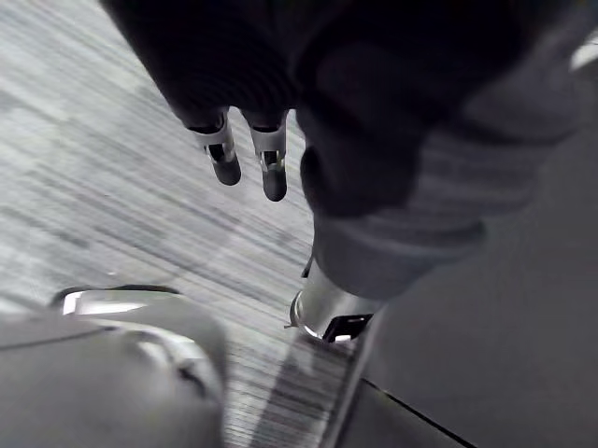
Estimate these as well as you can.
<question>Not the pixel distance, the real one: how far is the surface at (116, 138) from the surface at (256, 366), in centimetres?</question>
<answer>47.9 cm.</answer>
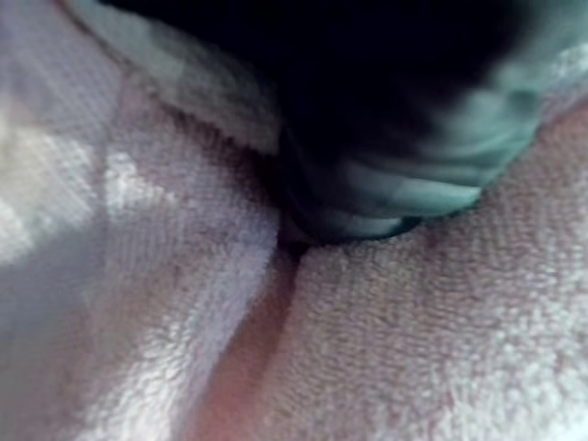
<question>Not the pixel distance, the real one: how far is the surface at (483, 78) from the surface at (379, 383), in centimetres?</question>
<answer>6.5 cm.</answer>
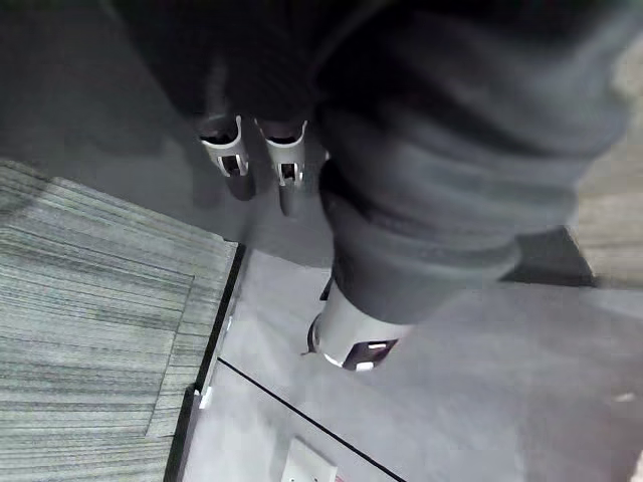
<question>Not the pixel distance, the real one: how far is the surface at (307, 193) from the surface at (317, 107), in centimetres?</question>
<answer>12.8 cm.</answer>
